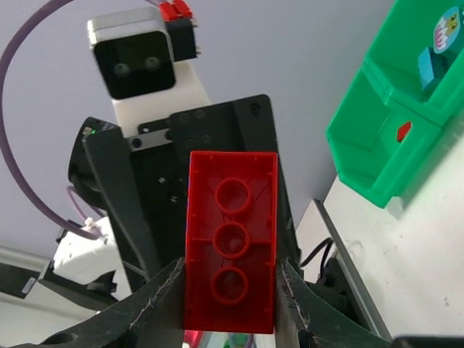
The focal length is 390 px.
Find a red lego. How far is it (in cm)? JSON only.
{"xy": [233, 185], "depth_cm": 14.2}
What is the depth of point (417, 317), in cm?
41.2
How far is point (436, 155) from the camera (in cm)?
45.5
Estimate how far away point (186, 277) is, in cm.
13.9
